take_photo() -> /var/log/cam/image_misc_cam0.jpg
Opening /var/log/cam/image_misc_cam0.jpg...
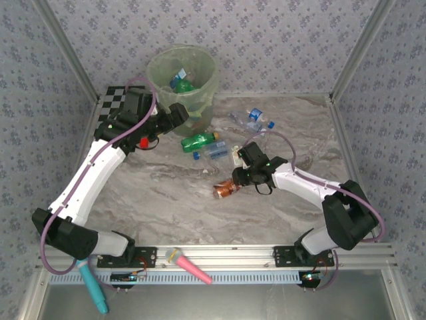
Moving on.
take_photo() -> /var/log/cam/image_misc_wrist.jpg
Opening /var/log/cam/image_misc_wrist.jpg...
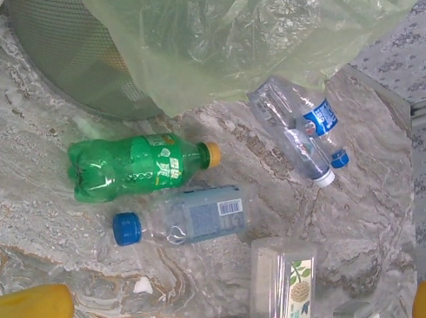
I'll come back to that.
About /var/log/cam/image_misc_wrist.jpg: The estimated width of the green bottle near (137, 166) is 6cm.
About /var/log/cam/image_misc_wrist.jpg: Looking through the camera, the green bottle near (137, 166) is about 33cm away.
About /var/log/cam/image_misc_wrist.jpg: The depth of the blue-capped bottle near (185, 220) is 35cm.
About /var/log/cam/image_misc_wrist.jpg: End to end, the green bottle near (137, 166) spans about 16cm.
